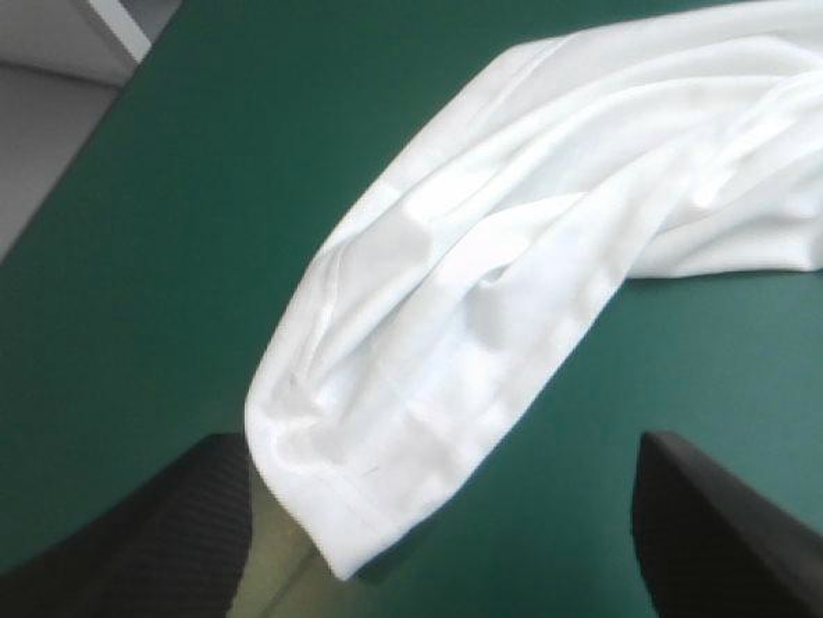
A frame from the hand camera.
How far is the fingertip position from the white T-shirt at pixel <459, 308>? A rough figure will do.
11 centimeters

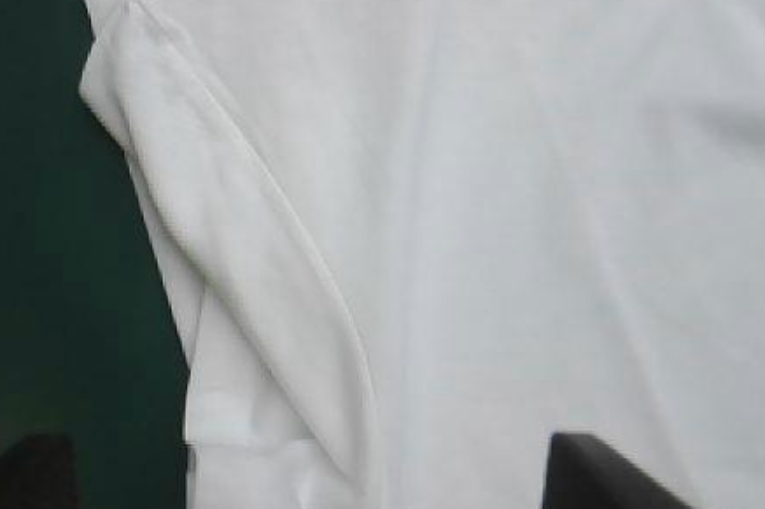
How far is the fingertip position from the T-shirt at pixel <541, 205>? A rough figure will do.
23 centimeters

